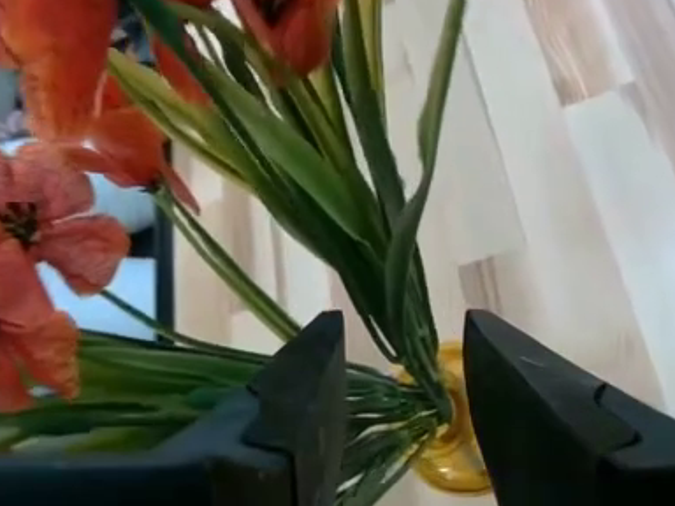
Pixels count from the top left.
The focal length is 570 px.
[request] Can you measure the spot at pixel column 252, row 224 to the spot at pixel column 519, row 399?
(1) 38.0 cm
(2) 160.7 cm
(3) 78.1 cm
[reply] 1
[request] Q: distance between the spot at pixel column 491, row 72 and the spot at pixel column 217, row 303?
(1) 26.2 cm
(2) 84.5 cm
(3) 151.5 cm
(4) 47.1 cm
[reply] 1
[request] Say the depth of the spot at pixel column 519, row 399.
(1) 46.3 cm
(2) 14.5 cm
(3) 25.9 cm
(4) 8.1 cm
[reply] 4
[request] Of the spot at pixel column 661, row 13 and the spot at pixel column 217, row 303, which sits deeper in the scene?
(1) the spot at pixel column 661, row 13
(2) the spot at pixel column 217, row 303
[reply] 2
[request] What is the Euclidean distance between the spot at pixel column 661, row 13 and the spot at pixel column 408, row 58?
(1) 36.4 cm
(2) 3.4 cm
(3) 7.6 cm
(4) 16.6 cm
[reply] 4
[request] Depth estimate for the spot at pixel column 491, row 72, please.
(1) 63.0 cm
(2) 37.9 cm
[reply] 2
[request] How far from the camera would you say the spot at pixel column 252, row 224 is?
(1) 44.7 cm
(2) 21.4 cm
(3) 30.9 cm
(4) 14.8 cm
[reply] 1
